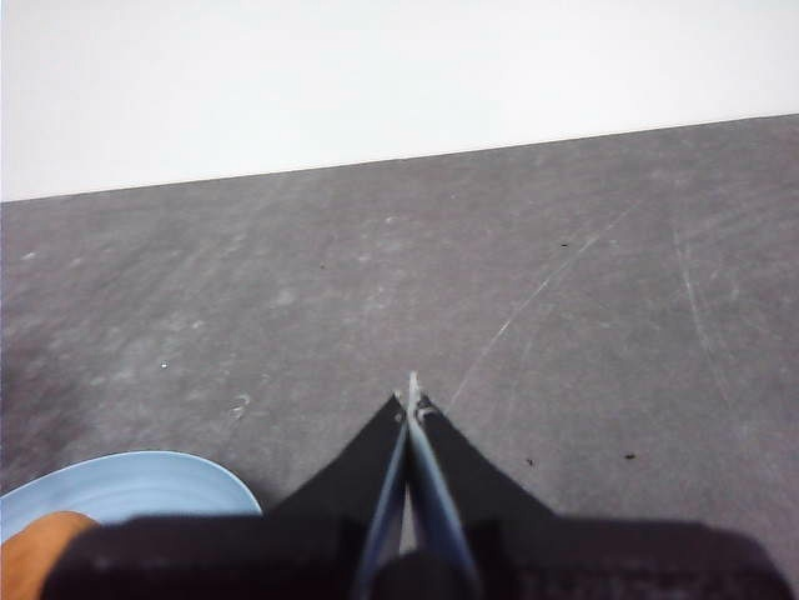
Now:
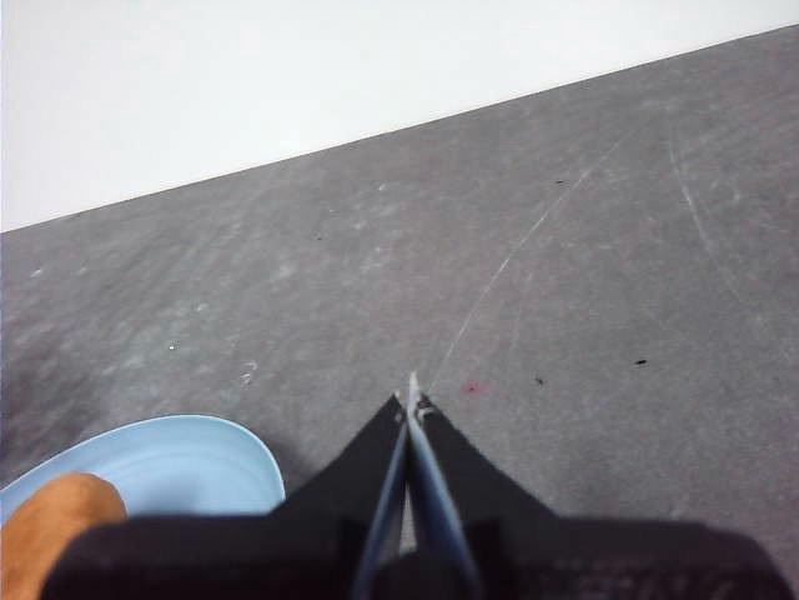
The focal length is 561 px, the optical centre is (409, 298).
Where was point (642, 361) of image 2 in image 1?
[631, 456]
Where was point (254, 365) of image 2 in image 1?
[246, 399]
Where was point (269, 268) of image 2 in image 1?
[269, 291]
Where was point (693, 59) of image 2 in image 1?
[705, 132]
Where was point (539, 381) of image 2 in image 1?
[530, 462]
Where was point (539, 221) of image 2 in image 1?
[542, 286]
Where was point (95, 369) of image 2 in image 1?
[84, 377]
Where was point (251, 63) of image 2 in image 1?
[273, 73]
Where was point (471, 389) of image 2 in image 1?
hidden
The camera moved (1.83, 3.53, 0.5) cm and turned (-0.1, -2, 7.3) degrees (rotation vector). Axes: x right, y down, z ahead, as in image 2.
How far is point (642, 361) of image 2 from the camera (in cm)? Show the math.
In image 1: (631, 456)
Lens distortion: small
Without the rotation = (631, 456) rotated by (0.1, 2, -7.3) degrees = (672, 426)
Shift in y = 426 - 361 = 65 px
Pixels from centre = 426 - 298 = 128 px
Depth = (focal length * move down - pixels from centre * move ahead) / shift = (561 * 3.53 - 128 * 0.5) / 65 = (1980.33 - 64) / 65 = 1916.33 / 65 = 29.5 cm
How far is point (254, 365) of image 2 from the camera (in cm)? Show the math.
In image 1: (246, 399)
Lens distortion: small
Without the rotation = (246, 399) rotated by (0.1, 2, -7.3) degrees = (281, 416)
Shift in y = 416 - 365 = 51 px
Pixels from centre = 416 - 298 = 118 px
Depth = (focal length * move down - pixels from centre * move ahead) / shift = (561 * 3.53 - 118 * 0.5) / 51 = (1980.33 - 59) / 51 = 1921.33 / 51 = 37.7 cm
